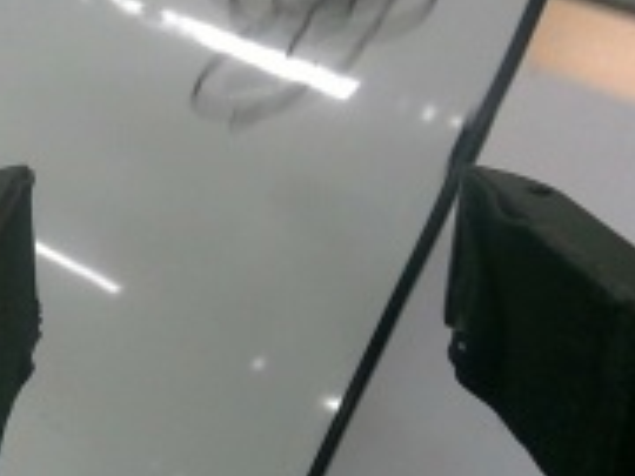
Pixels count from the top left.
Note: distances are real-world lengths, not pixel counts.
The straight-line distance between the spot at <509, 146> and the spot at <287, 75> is 20.0cm.
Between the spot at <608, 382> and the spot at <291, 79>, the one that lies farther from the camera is the spot at <291, 79>.
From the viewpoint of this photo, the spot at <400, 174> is 18.5cm away.
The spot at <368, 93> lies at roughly 18.7cm from the camera.
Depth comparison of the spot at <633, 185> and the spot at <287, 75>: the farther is the spot at <633, 185>.
